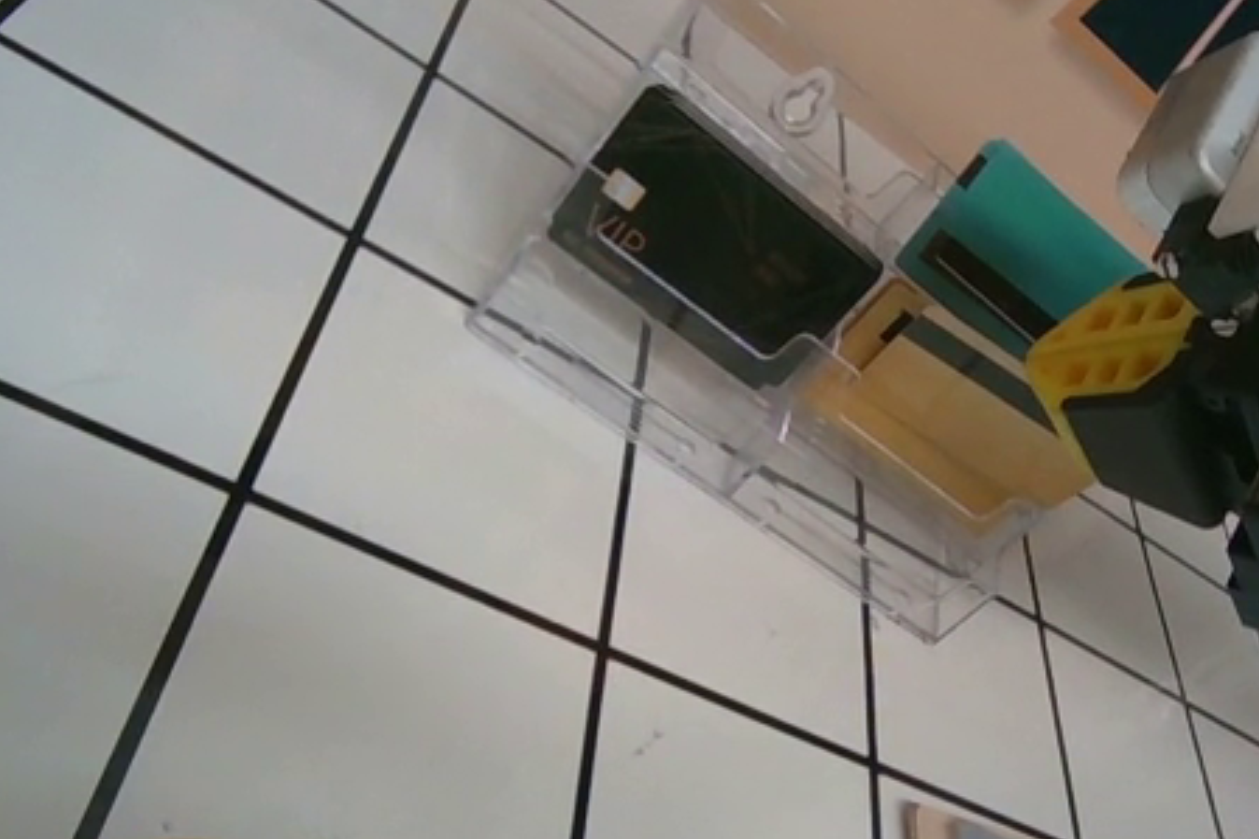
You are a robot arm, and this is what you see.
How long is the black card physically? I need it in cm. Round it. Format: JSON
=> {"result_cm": 9}
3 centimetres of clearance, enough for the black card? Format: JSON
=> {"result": false}
